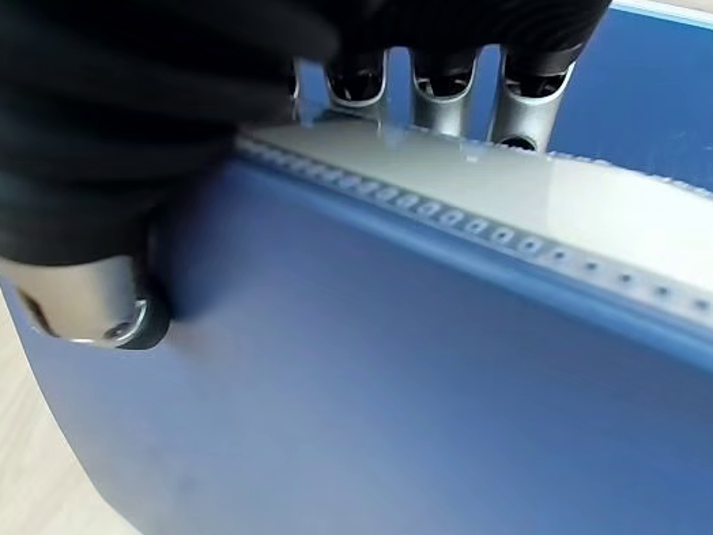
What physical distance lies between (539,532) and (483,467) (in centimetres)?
1.6

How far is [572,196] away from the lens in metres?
0.06

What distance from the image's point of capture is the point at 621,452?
62 mm

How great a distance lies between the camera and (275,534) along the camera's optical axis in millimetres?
134

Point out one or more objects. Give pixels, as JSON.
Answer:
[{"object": "blue folder", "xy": [403, 400]}]

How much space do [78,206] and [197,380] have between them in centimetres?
6.2

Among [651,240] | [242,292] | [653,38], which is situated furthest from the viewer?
[653,38]

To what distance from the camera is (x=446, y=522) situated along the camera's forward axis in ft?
0.29

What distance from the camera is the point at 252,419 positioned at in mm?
107

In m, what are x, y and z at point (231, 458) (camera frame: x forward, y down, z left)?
(0.124, 0.056, 0.037)

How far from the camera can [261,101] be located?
6.6cm

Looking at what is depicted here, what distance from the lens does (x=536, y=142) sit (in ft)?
0.38

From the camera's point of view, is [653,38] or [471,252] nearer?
[471,252]

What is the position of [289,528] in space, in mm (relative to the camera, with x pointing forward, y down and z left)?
(127, 78, 20)

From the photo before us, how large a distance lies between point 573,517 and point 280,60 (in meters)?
0.09

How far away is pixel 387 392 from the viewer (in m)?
0.08

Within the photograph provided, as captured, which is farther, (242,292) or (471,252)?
(242,292)

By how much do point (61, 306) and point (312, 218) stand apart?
0.190 ft
